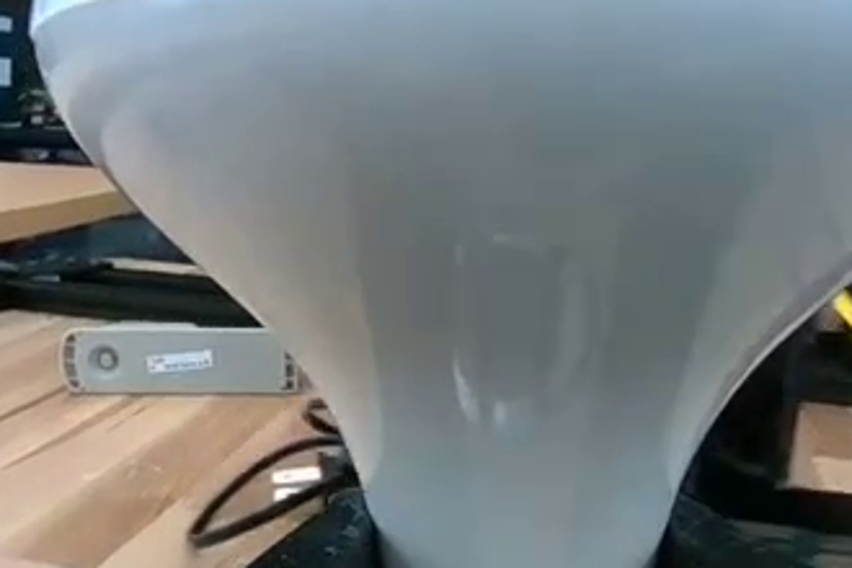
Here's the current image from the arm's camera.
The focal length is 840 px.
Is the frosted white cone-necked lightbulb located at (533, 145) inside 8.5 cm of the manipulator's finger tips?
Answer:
Yes
